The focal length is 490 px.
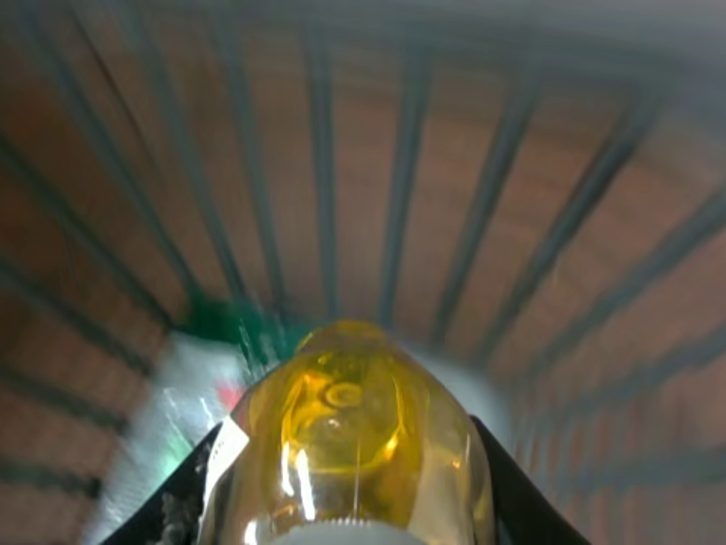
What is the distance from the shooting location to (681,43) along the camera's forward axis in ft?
0.433

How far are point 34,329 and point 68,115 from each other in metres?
0.095

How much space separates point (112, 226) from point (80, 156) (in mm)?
44

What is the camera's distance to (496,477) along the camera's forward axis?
69 mm

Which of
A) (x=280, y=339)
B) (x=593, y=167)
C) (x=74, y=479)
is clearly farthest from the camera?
(x=280, y=339)

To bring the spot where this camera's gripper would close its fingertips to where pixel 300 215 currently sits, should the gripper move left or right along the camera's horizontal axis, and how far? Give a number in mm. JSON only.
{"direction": "left", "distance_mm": 28}

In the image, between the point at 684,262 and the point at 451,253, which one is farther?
the point at 451,253

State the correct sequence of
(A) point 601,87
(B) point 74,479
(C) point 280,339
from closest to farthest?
(A) point 601,87
(B) point 74,479
(C) point 280,339

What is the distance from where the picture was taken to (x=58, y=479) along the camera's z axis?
0.248 m

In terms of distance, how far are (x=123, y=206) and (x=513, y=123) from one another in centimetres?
18.3

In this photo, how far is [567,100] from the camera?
0.514 feet

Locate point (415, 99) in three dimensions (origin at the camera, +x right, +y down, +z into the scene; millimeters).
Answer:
(18, -61, 173)

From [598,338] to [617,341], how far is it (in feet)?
0.040

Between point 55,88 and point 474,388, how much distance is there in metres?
0.271

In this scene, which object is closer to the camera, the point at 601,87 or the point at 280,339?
the point at 601,87

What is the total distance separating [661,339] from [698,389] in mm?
21

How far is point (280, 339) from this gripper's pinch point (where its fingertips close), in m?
0.231

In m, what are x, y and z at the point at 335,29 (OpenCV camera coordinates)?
(-0.009, -0.079, 0.159)

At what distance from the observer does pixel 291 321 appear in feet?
1.074

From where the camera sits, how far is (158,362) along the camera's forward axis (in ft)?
1.012

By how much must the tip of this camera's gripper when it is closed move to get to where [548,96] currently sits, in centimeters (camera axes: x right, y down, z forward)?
(6.3, -9.0, 6.3)

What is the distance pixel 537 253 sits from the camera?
21.5 centimetres

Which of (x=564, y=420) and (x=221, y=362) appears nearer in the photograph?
(x=564, y=420)

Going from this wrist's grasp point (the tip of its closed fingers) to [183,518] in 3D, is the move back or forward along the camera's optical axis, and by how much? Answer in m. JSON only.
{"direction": "back", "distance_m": 0.023}

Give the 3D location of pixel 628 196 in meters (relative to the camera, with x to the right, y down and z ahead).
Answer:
(0.090, -0.026, 0.169)

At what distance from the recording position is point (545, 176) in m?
0.183

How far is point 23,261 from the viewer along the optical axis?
198mm
